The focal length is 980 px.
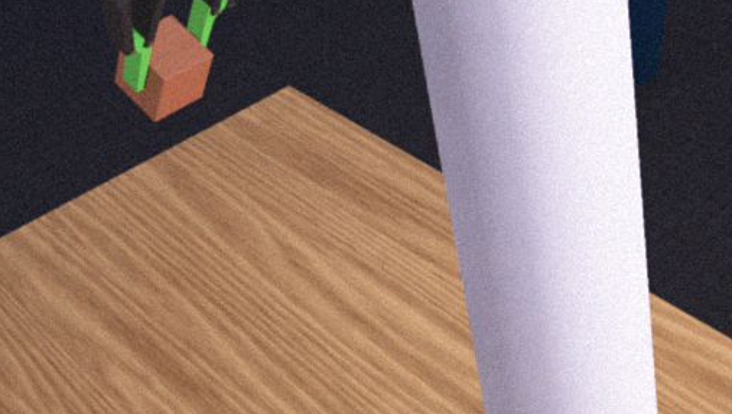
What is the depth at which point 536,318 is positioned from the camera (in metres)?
0.263

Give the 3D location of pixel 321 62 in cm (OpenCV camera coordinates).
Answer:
(-10.8, -34.9, 238.1)

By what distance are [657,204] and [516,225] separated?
1.707m

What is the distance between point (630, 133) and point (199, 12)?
48.3cm

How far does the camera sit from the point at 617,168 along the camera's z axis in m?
0.249

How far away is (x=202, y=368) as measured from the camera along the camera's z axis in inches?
24.75

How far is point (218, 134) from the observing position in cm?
83.1

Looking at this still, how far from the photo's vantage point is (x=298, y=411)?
1.951 feet

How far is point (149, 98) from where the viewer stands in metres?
0.691

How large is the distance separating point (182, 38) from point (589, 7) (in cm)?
50.6

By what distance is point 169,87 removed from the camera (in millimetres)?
679

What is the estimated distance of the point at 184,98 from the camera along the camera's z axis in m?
0.708

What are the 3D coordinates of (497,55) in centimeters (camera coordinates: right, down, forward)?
(3.1, -3.6, 23.0)

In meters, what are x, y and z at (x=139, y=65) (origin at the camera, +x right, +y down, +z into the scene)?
(-0.151, -0.095, 0.661)

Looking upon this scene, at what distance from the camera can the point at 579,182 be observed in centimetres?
24.4
